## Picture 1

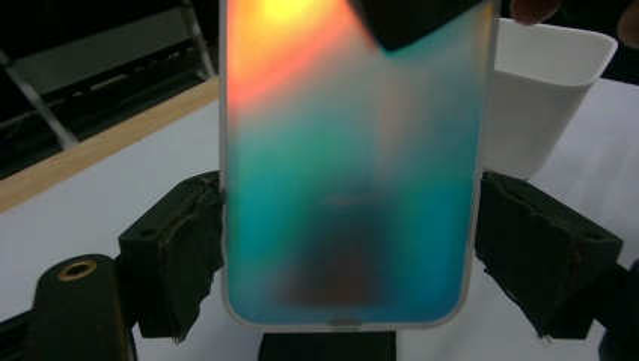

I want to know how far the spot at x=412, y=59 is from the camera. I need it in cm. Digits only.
8.2

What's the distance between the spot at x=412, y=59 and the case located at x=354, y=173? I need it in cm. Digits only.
3.3

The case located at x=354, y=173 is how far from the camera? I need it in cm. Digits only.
9.1

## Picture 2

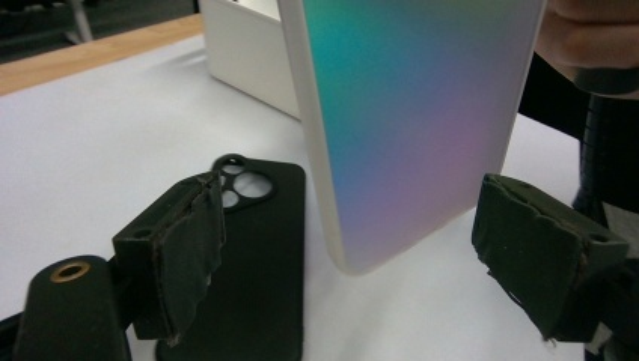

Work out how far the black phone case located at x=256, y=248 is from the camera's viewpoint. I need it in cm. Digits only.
21.7

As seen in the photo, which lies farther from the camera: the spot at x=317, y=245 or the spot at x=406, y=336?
spot at x=317, y=245

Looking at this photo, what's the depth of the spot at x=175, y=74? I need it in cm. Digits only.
36.9

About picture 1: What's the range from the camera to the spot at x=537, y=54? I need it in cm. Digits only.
28.7

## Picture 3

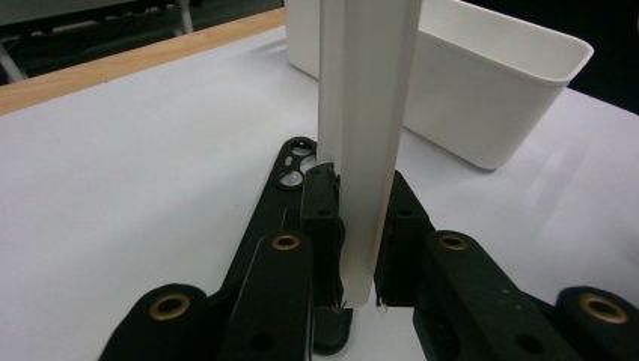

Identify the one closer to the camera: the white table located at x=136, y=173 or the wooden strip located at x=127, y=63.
white table

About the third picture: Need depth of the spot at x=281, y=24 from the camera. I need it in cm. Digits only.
51.2

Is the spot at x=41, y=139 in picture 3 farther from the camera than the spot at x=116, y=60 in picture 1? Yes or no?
no

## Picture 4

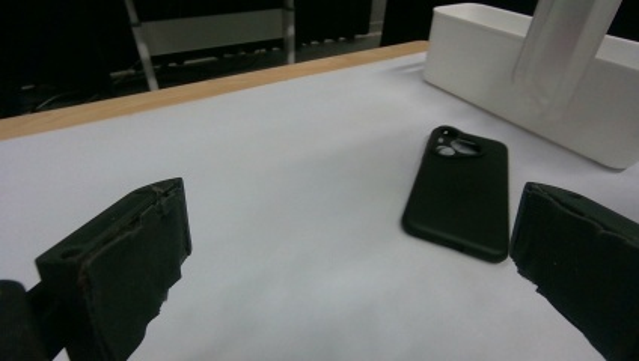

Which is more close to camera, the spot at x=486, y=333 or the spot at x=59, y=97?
spot at x=486, y=333

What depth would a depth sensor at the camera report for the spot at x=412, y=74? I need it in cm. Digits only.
49.5

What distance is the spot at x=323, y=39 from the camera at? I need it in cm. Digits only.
254.5

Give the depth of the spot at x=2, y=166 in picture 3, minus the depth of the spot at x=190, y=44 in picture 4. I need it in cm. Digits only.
-135.3

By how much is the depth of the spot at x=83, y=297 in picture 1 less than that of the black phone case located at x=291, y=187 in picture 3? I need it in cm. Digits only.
18.9

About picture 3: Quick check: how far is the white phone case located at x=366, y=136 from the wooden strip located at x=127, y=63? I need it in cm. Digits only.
44.9

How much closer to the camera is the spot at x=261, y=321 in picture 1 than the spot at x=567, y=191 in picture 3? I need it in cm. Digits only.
18.2

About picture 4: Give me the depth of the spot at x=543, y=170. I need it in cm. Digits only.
32.0

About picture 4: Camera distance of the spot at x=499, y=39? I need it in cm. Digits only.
36.0

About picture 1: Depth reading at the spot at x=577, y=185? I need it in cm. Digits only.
26.8

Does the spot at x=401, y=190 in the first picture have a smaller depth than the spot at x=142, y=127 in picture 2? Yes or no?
yes

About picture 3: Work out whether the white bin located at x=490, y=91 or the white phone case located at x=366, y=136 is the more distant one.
white bin

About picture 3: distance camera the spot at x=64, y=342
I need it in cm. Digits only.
17.2

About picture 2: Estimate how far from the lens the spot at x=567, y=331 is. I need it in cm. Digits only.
7.2

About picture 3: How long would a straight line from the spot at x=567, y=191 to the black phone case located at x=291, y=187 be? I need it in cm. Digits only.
23.6

